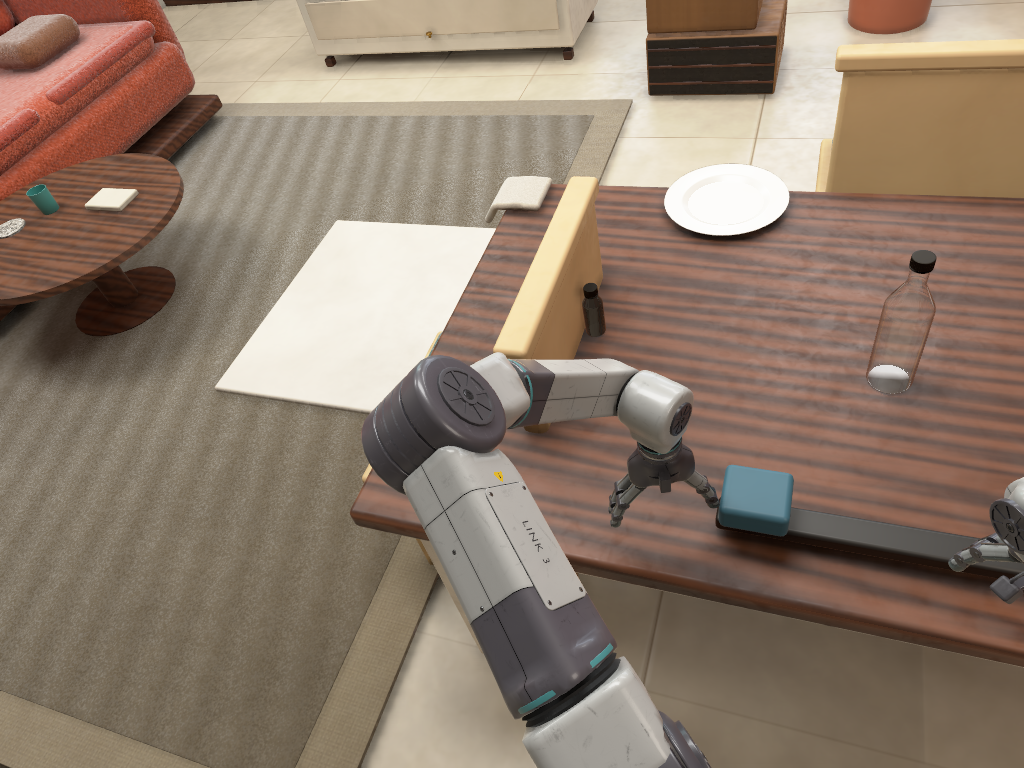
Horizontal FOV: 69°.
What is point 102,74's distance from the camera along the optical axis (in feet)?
11.556

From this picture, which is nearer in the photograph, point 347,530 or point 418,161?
point 347,530

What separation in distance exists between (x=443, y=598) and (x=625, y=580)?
94.0cm

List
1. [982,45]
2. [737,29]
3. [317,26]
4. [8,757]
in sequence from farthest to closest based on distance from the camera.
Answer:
[317,26] > [737,29] > [8,757] > [982,45]

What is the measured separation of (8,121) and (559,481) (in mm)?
3190

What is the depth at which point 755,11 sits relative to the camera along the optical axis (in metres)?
3.184

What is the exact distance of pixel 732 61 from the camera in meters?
3.332

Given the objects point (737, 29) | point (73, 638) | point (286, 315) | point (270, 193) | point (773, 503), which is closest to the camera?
point (773, 503)

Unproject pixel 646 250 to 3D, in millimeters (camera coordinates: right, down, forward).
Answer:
(305, -303, 1681)

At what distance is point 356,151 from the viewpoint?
12.111ft

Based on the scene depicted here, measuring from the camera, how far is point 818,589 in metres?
1.098

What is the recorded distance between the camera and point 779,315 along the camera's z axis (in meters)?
1.475

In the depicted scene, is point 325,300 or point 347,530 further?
point 325,300

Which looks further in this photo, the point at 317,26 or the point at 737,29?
the point at 317,26

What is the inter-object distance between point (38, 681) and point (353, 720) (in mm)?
943

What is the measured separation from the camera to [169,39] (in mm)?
3906

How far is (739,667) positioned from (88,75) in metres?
3.691

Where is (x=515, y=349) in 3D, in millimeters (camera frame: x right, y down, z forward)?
(6, -56, 1205)

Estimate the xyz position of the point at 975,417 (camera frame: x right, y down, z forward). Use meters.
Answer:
(0.776, 0.056, 1.242)

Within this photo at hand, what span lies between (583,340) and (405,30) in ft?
10.733

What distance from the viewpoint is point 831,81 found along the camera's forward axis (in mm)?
3377

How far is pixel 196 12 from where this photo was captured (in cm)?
561.2

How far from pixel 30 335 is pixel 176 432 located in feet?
3.595
